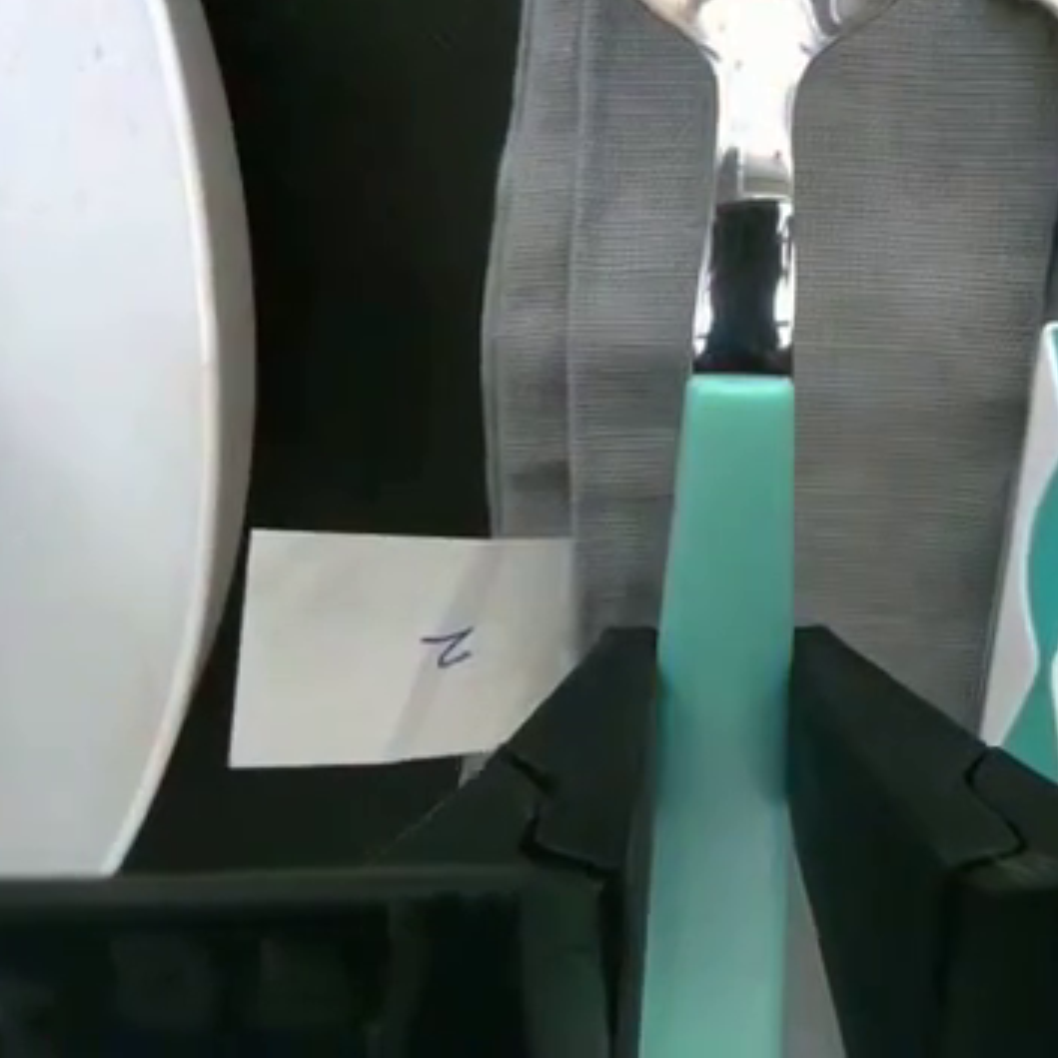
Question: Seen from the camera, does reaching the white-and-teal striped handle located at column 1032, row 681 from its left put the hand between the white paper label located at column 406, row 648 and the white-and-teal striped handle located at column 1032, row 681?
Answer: yes

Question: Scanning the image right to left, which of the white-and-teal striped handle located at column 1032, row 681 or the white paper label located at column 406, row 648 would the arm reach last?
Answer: the white paper label

